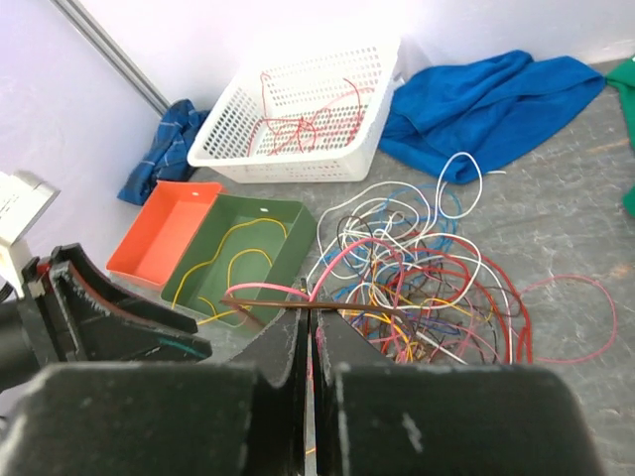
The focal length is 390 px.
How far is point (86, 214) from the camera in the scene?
2.695 ft

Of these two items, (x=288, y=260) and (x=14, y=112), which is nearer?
(x=288, y=260)

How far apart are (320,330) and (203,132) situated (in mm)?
683

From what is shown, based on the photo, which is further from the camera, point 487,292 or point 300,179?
point 300,179

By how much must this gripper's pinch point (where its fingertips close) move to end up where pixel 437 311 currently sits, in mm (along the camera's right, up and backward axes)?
(143, -64, -300)

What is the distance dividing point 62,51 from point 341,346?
0.941m

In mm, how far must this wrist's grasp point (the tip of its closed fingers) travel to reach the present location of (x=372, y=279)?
356

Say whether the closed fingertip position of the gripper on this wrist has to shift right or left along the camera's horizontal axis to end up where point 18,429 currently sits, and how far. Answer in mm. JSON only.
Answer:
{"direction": "left", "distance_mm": 22}

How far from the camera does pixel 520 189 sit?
19.32 inches

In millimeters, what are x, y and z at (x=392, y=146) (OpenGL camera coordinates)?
(121, 146, -612)

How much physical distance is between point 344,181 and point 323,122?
0.539 feet

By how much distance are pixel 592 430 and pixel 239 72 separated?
77.0cm

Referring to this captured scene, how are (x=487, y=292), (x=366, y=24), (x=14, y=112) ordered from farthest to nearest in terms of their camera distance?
1. (x=14, y=112)
2. (x=366, y=24)
3. (x=487, y=292)

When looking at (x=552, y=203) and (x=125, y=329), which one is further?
(x=552, y=203)

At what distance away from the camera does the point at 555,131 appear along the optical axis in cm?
51.0

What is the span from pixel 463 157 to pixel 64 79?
77.7 cm

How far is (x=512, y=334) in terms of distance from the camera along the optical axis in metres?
0.405

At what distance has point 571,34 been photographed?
21.64 inches

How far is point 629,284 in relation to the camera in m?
0.385

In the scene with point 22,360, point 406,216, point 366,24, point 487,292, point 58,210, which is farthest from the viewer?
point 58,210

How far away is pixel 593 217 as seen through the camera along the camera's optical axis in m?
0.433

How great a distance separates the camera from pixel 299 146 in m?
0.726

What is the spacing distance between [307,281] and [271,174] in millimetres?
203

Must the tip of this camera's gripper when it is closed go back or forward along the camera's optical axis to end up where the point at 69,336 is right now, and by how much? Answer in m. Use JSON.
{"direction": "forward", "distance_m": 0.086}

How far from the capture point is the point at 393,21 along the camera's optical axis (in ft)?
2.011

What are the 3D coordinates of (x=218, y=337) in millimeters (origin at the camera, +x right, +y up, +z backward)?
(-144, -146, -574)

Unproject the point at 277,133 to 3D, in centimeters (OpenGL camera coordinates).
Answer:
(-7.7, 21.2, -78.0)
